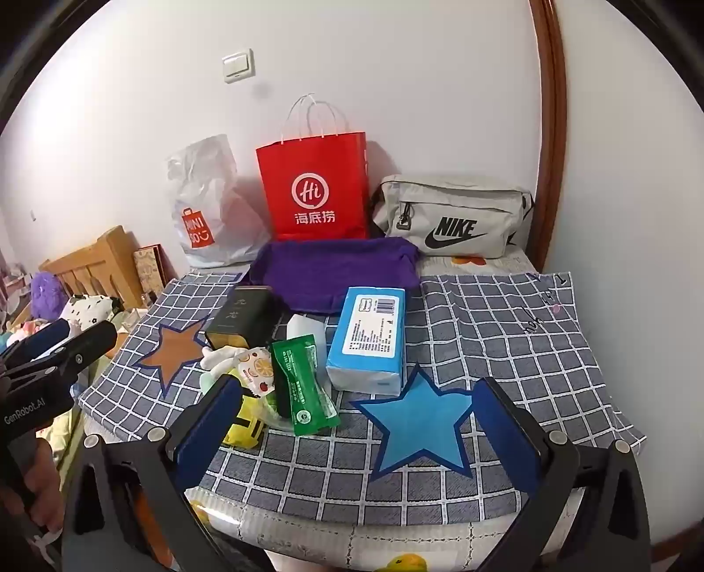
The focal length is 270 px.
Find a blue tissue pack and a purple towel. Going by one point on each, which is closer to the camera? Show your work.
Blue tissue pack: at (365, 358), depth ≈ 32.0 cm
Purple towel: at (311, 275), depth ≈ 56.9 cm
Comparison: 32.0 < 56.9
Answer: blue tissue pack
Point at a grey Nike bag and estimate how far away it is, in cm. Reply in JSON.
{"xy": [451, 215], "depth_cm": 54.2}
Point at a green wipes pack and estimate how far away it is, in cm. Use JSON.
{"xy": [313, 412], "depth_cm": 29.5}
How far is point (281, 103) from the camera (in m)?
0.532
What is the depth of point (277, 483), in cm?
24.6
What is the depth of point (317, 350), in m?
0.354
